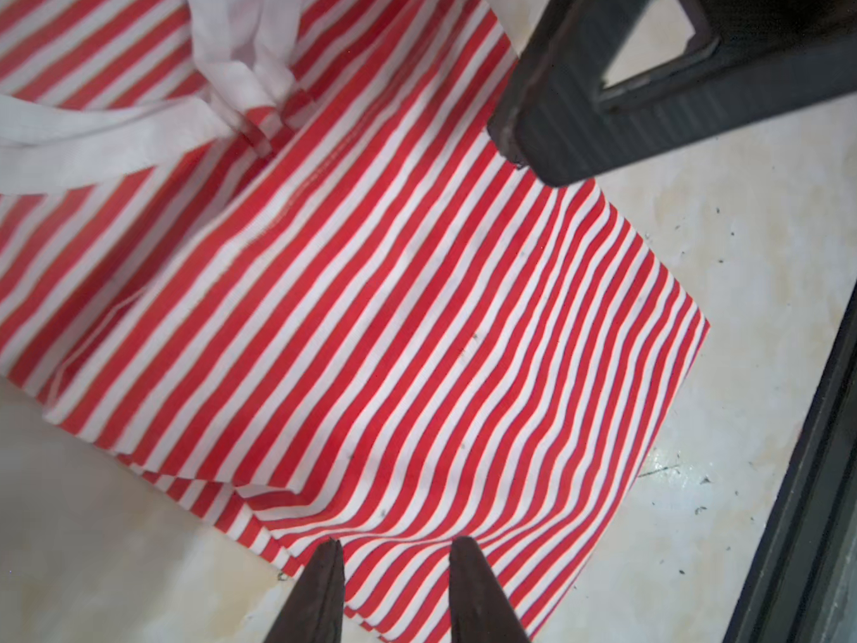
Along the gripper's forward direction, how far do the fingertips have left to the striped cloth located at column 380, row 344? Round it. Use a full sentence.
To be level with the striped cloth located at column 380, row 344, the gripper must still advance 7 cm.
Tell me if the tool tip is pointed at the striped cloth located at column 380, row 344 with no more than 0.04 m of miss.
yep
